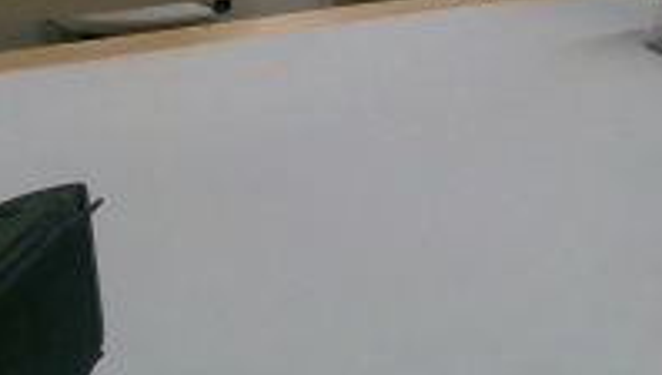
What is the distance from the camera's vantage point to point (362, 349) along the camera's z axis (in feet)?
0.77

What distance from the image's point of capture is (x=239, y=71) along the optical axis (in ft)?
1.44

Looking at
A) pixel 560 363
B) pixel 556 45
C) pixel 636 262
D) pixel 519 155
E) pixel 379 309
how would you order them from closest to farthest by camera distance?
pixel 560 363 → pixel 379 309 → pixel 636 262 → pixel 519 155 → pixel 556 45

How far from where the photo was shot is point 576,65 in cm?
45.7

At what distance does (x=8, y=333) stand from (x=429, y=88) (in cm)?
36.6

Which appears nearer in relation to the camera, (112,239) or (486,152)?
(112,239)

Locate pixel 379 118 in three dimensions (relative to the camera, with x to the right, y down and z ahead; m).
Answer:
(0.026, -0.037, 0.385)

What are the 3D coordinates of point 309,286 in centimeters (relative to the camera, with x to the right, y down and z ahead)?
(-0.8, 3.5, 26.4)

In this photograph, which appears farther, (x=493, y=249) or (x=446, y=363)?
(x=493, y=249)

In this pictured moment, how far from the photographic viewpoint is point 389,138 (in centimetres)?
36.5

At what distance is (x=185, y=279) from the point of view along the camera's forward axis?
267mm

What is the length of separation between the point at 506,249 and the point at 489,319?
4.4cm

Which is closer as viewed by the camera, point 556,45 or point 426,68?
point 426,68

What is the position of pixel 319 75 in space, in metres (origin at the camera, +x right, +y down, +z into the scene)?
(-0.007, -0.068, 0.437)

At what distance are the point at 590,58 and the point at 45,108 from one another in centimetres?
33.5

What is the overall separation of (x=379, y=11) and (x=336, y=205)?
33.5 centimetres

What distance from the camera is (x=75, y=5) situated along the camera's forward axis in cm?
145.3

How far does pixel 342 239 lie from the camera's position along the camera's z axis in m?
0.29

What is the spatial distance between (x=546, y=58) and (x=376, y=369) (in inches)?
11.89

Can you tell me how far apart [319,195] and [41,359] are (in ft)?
0.79

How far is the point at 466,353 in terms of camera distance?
235mm

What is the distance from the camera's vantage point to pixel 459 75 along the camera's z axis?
43.9 cm

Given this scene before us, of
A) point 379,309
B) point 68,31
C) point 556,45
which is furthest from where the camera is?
point 68,31
